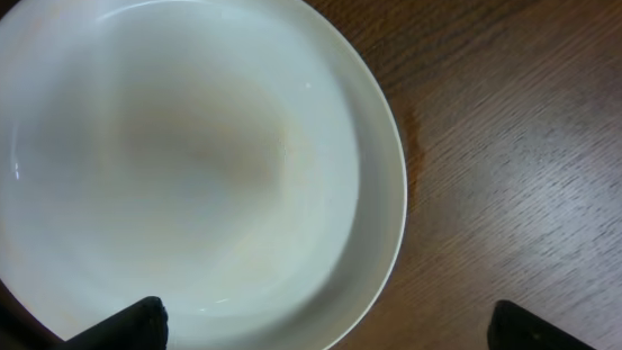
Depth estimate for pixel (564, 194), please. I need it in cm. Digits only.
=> 18.0
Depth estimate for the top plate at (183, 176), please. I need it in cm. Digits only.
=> 18.3
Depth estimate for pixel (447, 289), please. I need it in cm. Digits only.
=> 19.6
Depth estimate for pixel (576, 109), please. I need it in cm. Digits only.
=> 17.1
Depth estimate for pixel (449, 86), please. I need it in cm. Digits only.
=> 17.1
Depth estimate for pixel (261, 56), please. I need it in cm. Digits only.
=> 16.7
